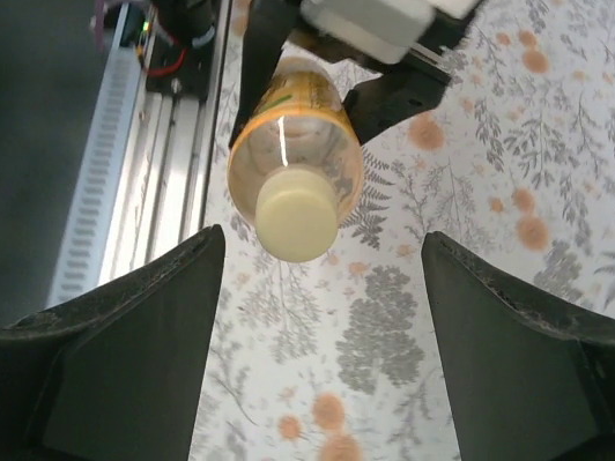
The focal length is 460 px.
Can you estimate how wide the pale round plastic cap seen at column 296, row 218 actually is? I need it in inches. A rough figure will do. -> 1
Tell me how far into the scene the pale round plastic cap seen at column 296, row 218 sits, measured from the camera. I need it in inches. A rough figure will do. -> 6
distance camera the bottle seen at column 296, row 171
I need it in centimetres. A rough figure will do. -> 16
